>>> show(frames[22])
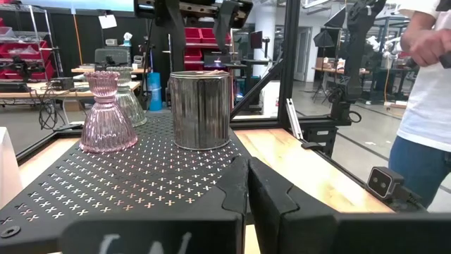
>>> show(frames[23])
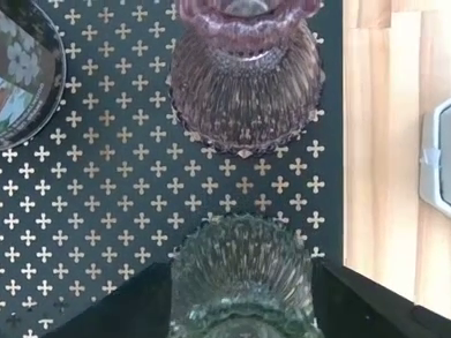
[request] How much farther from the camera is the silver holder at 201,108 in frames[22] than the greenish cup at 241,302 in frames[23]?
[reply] 17.6 cm
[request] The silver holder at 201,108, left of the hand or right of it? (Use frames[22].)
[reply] Left
